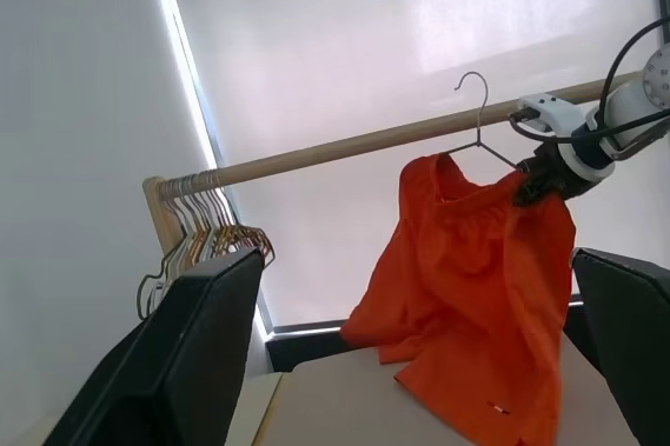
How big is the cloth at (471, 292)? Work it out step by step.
Real span ~ 28.7 cm
Endpoints: (440, 417), (500, 180)
Apparent span = sqrt((500 - 440)**2 + (417 - 180)**2) = 244 px
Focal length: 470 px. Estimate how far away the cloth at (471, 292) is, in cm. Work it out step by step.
Distance from the camera = focal length * real span / apparent span = 470 * 28.7 / 244 = 55.3 cm
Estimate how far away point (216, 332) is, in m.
0.08
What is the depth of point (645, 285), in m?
0.08
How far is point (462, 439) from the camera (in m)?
0.46
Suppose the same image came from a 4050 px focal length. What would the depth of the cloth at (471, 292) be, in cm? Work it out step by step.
Distance from the camera = focal length * real span / apparent span = 4050 * 28.7 / 244 = 476.4 cm
